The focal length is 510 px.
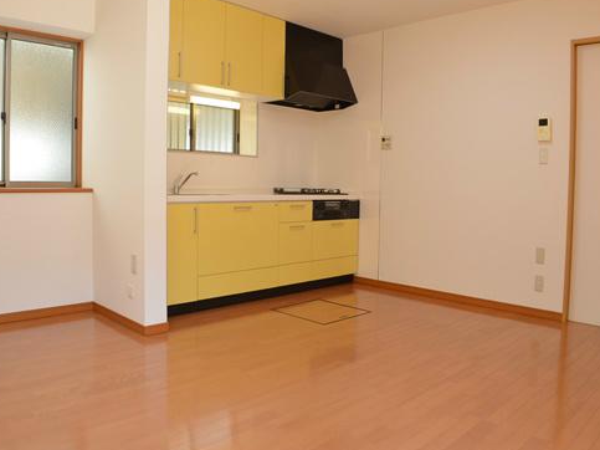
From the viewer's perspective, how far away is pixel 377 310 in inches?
163

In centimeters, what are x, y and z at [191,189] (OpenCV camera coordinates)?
(-95, -31, 439)

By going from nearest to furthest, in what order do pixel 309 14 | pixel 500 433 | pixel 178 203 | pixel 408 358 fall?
pixel 500 433, pixel 408 358, pixel 178 203, pixel 309 14

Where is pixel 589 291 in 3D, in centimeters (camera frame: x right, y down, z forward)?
(216, 49, 390)

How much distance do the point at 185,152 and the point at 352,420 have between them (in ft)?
9.39

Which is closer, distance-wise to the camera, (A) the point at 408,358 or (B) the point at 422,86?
(A) the point at 408,358

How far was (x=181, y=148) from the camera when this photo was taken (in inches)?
170

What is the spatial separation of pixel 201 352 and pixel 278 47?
9.33ft

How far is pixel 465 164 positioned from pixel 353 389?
2567 millimetres

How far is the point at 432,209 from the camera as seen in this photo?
462cm

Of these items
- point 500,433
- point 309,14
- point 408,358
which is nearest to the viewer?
point 500,433

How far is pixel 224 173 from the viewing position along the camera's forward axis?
184 inches

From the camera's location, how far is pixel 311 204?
15.2ft

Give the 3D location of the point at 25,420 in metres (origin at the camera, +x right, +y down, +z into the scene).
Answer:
(-1.14, 0.81, 2.10)

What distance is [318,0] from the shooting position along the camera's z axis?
4.06 meters

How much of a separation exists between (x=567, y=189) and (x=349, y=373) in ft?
7.64

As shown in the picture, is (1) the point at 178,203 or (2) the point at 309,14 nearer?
(1) the point at 178,203

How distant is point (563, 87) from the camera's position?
152 inches

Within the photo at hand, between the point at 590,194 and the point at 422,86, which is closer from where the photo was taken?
the point at 590,194

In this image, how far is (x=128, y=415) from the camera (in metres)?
2.17

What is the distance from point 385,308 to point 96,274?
2.32 meters

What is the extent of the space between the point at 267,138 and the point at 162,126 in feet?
6.04

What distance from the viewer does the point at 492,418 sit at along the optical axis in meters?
2.26
